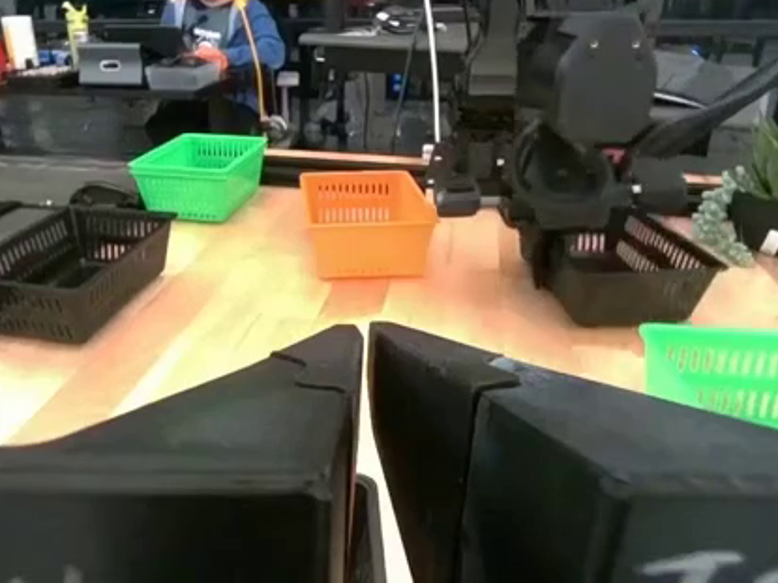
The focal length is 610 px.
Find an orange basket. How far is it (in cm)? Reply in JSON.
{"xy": [366, 207], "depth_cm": 65.3}
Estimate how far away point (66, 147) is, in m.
3.524
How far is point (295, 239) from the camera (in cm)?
62.1
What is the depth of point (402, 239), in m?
0.523
